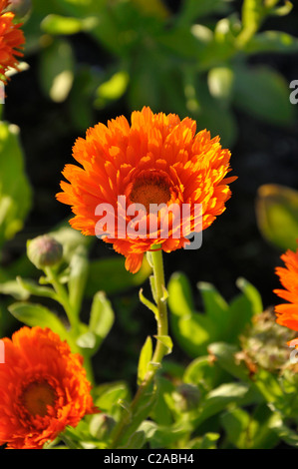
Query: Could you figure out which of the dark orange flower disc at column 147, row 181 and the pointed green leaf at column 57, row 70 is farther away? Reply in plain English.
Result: Between the dark orange flower disc at column 147, row 181 and the pointed green leaf at column 57, row 70, the more distant from the lens is the pointed green leaf.
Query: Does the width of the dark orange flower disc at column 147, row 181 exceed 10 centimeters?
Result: No
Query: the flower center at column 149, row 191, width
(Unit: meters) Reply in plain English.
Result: In reality, the flower center at column 149, row 191 is 0.014 meters wide.
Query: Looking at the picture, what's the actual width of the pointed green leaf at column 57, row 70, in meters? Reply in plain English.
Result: The pointed green leaf at column 57, row 70 measures 0.022 meters across.
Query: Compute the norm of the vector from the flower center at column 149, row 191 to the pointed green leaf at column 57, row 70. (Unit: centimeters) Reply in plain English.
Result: The straight-line distance between the flower center at column 149, row 191 and the pointed green leaf at column 57, row 70 is 31.3 centimeters.
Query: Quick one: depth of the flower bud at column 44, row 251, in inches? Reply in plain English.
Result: From the lens, the flower bud at column 44, row 251 is about 15.6 inches away.
